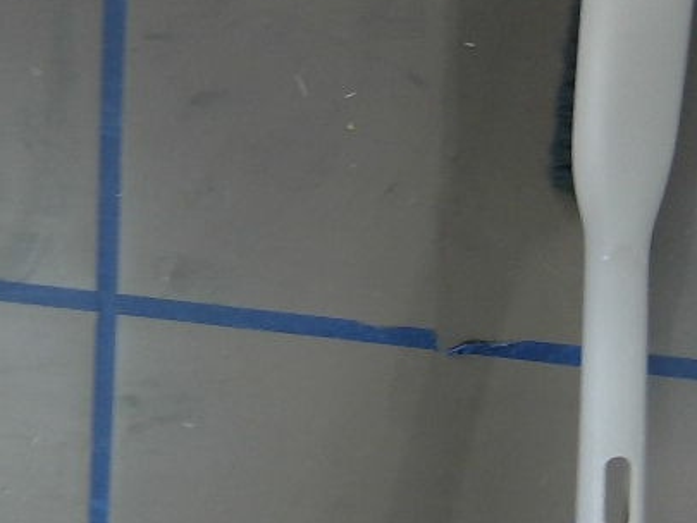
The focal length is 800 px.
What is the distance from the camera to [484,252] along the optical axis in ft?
1.184

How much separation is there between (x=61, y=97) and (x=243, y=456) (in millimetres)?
183

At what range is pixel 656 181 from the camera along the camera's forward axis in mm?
299

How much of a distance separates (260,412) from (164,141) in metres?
0.131

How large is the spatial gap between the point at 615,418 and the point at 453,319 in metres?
0.095

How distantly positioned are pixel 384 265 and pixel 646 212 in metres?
0.115

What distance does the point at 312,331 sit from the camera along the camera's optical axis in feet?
1.208

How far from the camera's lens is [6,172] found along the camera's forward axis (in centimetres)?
35.7

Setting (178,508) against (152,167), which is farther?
(178,508)

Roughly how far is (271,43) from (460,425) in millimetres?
193

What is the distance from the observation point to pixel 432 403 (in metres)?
0.374

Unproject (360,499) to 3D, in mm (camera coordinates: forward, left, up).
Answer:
(383, -6, -116)

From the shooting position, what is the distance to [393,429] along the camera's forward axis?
0.377 meters

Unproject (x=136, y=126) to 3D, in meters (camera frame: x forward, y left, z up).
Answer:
(0.352, 0.092, 0.059)

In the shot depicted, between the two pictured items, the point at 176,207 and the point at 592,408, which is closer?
the point at 592,408

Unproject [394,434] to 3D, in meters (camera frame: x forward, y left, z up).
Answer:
(0.377, -0.022, -0.083)

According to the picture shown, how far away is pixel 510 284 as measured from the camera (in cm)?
36.3

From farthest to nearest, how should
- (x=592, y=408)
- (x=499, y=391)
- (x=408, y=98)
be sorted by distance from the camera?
(x=499, y=391)
(x=408, y=98)
(x=592, y=408)

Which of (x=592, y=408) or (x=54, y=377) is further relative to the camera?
(x=54, y=377)

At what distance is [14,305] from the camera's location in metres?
0.368

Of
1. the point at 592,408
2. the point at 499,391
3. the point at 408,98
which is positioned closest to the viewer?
the point at 592,408

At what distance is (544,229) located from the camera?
0.359 metres

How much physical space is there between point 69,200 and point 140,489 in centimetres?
14.3
